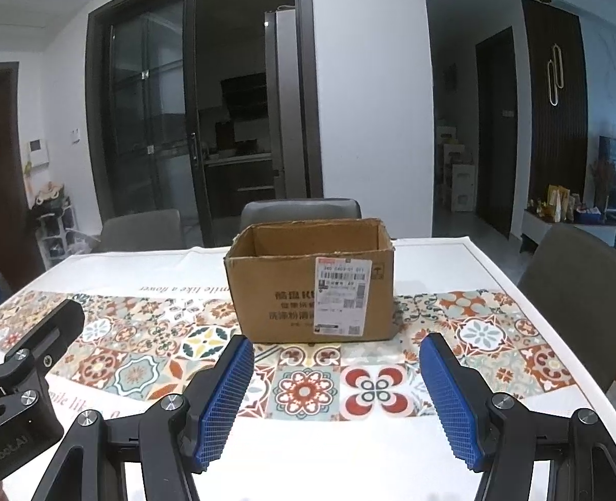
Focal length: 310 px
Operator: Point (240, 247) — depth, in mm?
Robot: 496
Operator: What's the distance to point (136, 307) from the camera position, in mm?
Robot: 609
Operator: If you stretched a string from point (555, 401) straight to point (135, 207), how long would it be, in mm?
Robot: 2289
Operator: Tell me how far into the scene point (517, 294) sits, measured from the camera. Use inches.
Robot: 19.9
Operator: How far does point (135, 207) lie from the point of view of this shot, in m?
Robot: 1.929
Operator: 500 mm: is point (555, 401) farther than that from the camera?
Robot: No.
